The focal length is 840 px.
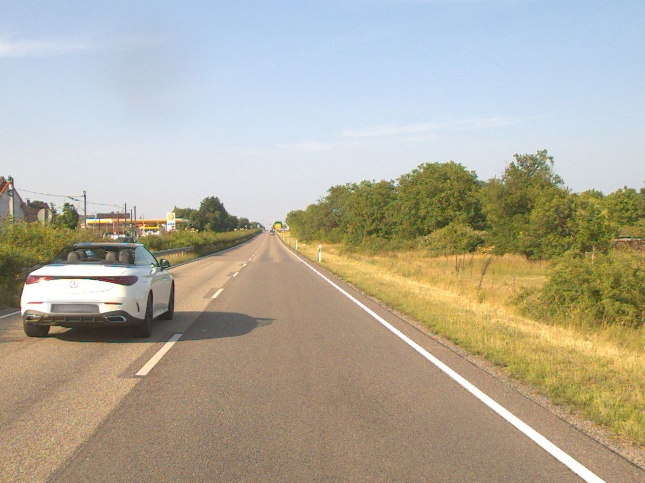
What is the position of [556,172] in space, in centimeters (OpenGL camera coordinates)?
(1566, 442, -5695)

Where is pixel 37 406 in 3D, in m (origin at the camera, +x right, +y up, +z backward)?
(-2.52, -1.39, -7.34)

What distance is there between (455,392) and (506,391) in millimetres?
511

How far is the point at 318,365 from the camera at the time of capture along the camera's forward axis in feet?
33.1

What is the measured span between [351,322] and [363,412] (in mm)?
7756

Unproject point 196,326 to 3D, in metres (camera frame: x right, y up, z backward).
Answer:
(-2.13, -1.37, -14.11)

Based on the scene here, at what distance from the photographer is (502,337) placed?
13332 mm

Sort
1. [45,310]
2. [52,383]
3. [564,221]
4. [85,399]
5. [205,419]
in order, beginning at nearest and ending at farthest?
1. [205,419]
2. [85,399]
3. [52,383]
4. [45,310]
5. [564,221]

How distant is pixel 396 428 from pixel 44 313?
5.62 m

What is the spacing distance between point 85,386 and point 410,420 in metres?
3.42

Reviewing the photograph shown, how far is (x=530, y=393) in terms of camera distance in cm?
875

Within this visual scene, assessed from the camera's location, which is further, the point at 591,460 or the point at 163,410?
the point at 163,410

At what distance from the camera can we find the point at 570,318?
20.1 metres

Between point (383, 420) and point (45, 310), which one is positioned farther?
point (45, 310)

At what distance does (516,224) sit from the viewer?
5440 centimetres

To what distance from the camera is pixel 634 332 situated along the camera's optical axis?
57.4 ft

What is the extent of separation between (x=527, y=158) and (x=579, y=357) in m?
48.3

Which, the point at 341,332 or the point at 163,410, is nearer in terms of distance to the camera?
the point at 163,410

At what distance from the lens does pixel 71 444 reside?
19.8 ft

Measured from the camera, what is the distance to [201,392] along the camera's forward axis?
27.0 ft

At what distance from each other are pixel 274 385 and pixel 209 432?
2103mm

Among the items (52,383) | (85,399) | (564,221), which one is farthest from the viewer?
(564,221)

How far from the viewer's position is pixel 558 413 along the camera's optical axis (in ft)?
24.9
